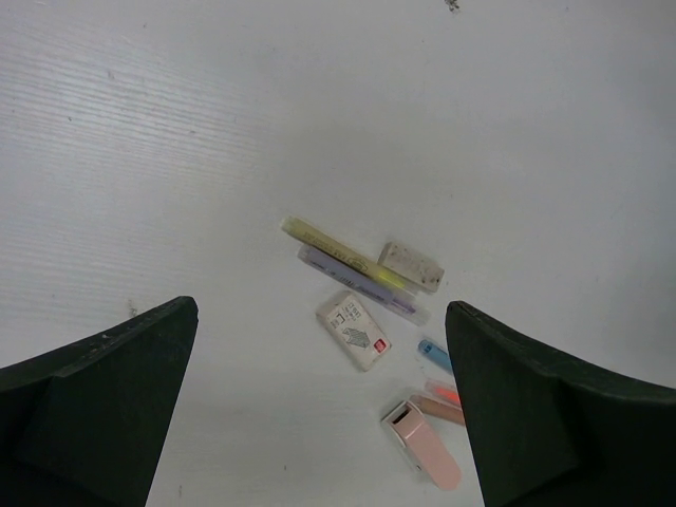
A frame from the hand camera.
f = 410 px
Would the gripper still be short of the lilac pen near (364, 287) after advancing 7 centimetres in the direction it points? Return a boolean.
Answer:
True
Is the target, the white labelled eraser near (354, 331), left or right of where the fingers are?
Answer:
Right.
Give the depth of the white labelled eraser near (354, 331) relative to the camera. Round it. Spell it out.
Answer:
Thirty centimetres.
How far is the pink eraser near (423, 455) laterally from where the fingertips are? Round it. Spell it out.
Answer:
Right by seven centimetres.
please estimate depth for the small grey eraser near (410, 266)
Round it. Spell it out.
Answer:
Thirty-two centimetres.
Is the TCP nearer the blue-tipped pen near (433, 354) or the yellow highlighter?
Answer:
The yellow highlighter.
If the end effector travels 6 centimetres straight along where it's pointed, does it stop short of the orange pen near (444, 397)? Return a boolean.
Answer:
False
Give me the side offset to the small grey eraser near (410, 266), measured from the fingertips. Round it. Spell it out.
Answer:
Right by six centimetres.
